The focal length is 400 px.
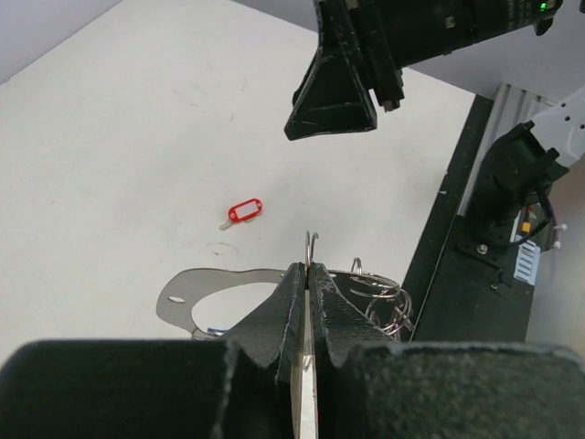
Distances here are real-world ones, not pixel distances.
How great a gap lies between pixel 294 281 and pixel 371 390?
0.301 feet

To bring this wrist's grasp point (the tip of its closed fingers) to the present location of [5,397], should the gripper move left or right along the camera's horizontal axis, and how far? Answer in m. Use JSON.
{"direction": "left", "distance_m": 0.030}

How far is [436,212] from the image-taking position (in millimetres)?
573

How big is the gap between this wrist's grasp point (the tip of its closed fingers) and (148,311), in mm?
388

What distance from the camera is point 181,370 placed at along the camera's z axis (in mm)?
33

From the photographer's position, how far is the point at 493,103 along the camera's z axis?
703mm

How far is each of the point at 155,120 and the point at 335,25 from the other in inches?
18.20

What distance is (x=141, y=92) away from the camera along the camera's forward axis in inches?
26.57

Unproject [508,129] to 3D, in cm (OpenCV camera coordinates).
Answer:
(37.6, -15.7, 66.8)

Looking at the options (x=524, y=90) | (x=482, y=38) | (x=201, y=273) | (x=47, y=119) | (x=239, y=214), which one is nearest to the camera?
(x=482, y=38)

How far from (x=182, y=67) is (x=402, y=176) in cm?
43.1

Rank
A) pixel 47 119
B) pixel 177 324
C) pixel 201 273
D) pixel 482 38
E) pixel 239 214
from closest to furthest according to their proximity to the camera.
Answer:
pixel 482 38 < pixel 177 324 < pixel 201 273 < pixel 239 214 < pixel 47 119

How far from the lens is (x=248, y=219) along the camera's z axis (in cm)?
55.3

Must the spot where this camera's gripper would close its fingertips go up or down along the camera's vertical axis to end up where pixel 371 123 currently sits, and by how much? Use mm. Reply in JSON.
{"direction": "up", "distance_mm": 92}

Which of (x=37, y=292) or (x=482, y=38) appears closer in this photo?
(x=482, y=38)

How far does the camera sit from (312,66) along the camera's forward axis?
291 millimetres

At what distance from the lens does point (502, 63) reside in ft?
2.328

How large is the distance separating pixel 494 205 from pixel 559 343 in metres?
0.195

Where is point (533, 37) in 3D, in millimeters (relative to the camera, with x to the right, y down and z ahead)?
(413, -313, 653)

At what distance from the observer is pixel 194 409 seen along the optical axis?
3.1 cm

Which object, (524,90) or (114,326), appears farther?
(524,90)

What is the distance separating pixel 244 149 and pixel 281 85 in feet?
0.522

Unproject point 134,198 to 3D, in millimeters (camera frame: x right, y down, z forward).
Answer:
(-219, -29, 565)

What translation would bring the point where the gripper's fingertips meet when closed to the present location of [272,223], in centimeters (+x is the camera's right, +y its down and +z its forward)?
(-3.3, -1.4, 40.2)

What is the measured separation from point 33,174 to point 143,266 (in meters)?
0.229

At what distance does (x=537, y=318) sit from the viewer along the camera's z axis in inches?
19.41

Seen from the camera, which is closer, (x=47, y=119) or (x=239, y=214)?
(x=239, y=214)
